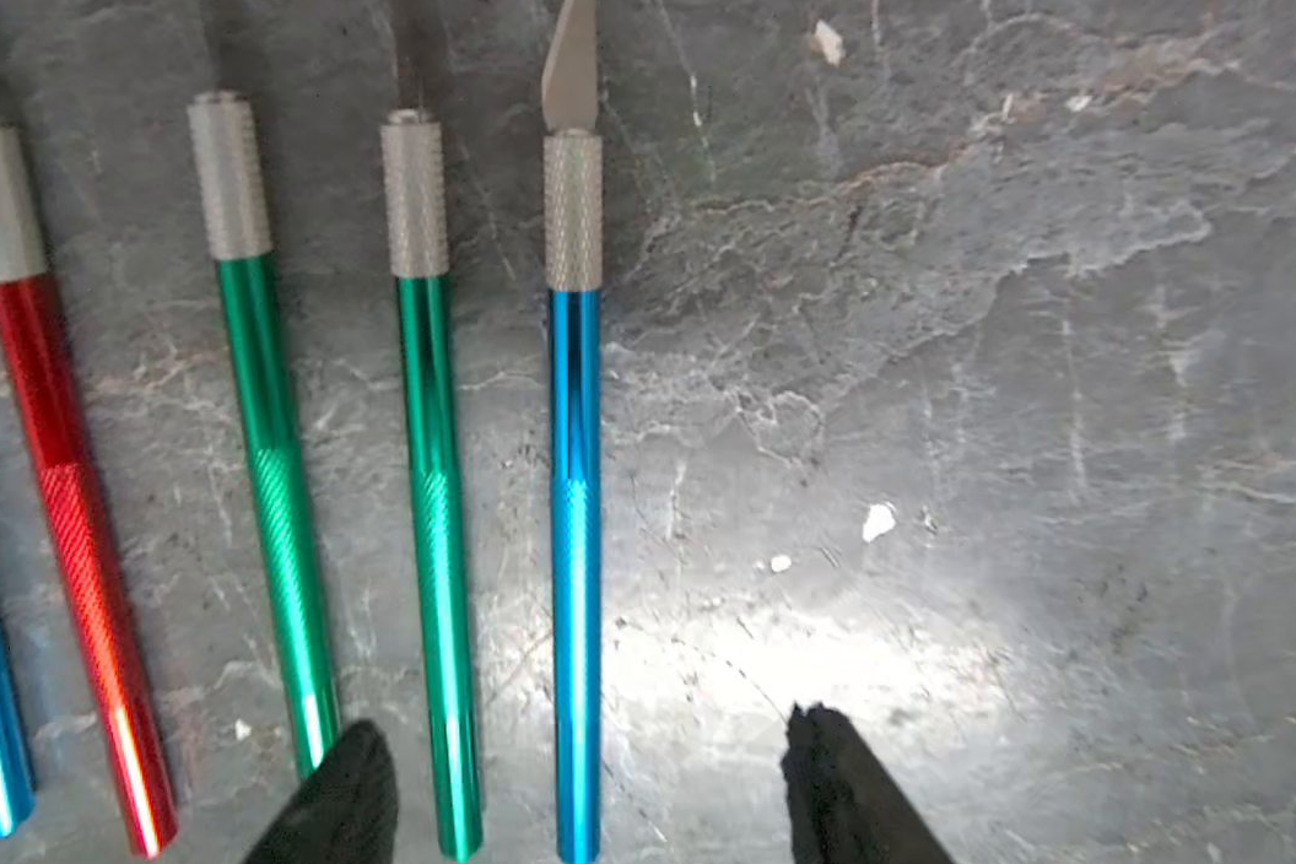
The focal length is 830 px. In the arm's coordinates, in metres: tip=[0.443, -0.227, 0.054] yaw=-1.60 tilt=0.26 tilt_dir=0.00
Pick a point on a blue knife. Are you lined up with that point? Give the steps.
Blue knife: at (577, 496)
Going straight down, the gripper lands at: (595, 605)
Gap right in the picture ≈ -0.003 m
Gap up in the picture ≈ 0.018 m
Picture right, in the arm's axes = (cos(yaw), sin(yaw)) = (cos(-1.60), sin(-1.60)) = (-0.029, -1.000)
Picture up, in the arm's axes = (-sin(yaw), cos(yaw)) = (1.000, -0.029)
Move = gap right * picture right + gap up * picture up = -0.003 * (-0.029, -1.000) + 0.018 * (1.000, -0.029) = (0.018, 0.002) m
Goal = tip + move = (0.443, -0.227) + (0.018, 0.002) = (0.461, -0.225) m
Distance to move = sqrt(0.018^2 + 0.002^2) = 0.018 m
Lined up (within 0.02 m)? 0.018 < 0.02, so yes
